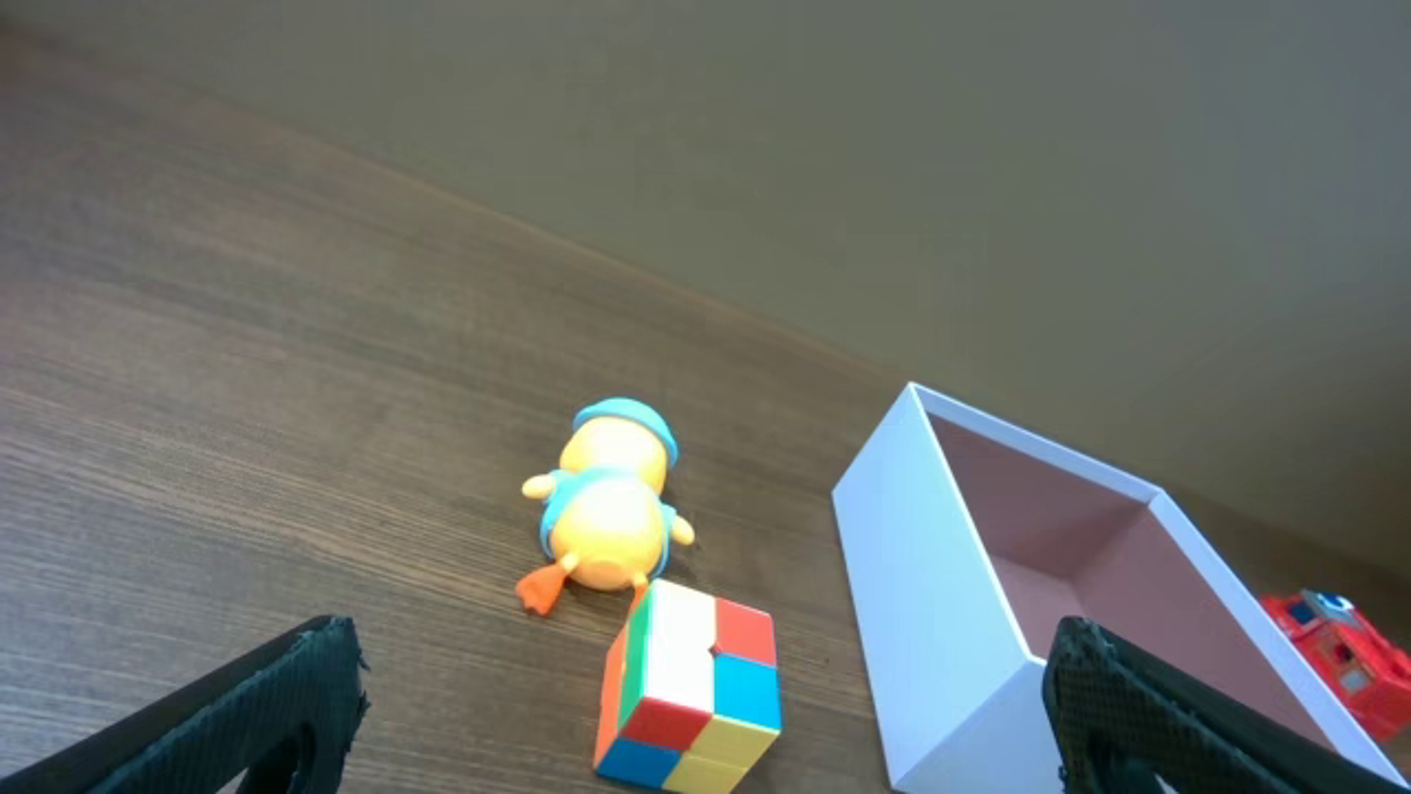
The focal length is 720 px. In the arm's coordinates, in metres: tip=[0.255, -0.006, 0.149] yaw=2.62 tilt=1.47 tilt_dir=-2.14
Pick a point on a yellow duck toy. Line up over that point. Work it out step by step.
Yellow duck toy: at (609, 528)
Spot straight below the gripper: below the image
Error right in the image ≈ 0.014 m
Error up in the image ≈ 0.156 m
Image right, in the arm's axes = (cos(yaw), sin(yaw)) = (cos(2.62), sin(2.62)) = (-0.867, 0.498)
Image up, in the arm's axes = (-sin(yaw), cos(yaw)) = (-0.498, -0.867)
Move = error right · image right + error up · image up = 0.014 · (-0.867, 0.498) + 0.156 · (-0.498, -0.867) = (-0.090, -0.128) m
New position = tip + move = (0.255, -0.006) + (-0.090, -0.128) = (0.165, -0.134) m
Distance to move = √((-0.090)² + (-0.128)²) = 0.156 m
Lined up to begin with (within 0.02 m)? 0.156 ≥ 0.02, so no
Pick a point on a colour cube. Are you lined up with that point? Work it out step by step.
Colour cube: at (693, 720)
Spot straight below the gripper: below the image
Error right in the image ≈ 0.050 m
Error up in the image ≈ 0.075 m
Image right, in the arm's axes = (cos(yaw), sin(yaw)) = (cos(2.62), sin(2.62)) = (-0.867, 0.498)
Image up, in the arm's axes = (-sin(yaw), cos(yaw)) = (-0.498, -0.867)
Move = error right · image right + error up · image up = 0.050 · (-0.867, 0.498) + 0.075 · (-0.498, -0.867) = (-0.081, -0.040) m
New position = tip + move = (0.255, -0.006) + (-0.081, -0.040) = (0.174, -0.046) m
Distance to move = √((-0.081)² + (-0.040)²) = 0.090 m
Lined up (within 0.02 m)? 0.090 ≥ 0.02, so no
